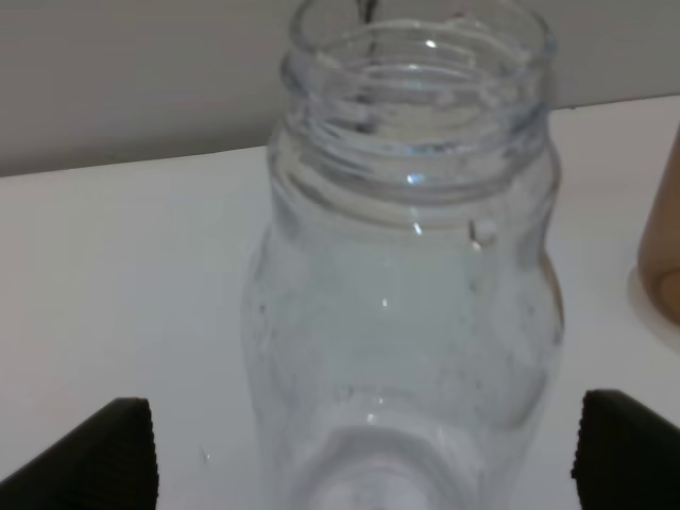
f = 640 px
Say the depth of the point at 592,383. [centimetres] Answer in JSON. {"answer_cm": 21.7}
